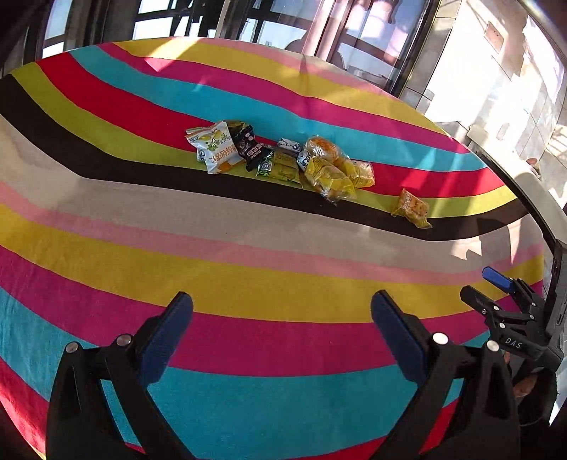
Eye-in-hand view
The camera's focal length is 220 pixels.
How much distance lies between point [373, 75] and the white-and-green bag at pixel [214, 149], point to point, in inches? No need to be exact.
29 in

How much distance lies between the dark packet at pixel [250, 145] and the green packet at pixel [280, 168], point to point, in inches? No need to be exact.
2 in

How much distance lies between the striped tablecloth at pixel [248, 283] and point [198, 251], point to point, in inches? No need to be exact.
2 in

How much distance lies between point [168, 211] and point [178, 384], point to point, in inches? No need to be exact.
6 in

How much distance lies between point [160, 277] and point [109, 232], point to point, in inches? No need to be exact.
3 in

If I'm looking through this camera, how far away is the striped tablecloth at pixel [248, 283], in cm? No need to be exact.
17 cm

